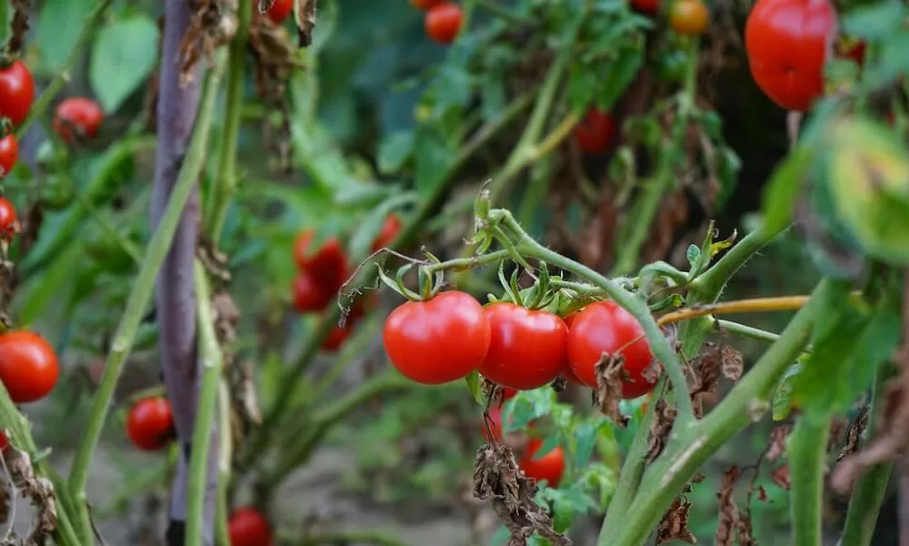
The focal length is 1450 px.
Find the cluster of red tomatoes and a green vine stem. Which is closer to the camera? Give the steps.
Cluster of red tomatoes: at (514, 343), depth ≈ 60.2 cm
Green vine stem: at (142, 290), depth ≈ 79.0 cm
Depths: 60.2 < 79.0
Closer: cluster of red tomatoes
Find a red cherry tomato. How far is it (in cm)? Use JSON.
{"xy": [437, 338], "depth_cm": 58.7}
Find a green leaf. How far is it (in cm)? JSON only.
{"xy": [123, 59], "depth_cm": 111.2}
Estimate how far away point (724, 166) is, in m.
1.104
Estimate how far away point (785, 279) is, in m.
1.465
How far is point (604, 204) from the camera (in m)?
1.172
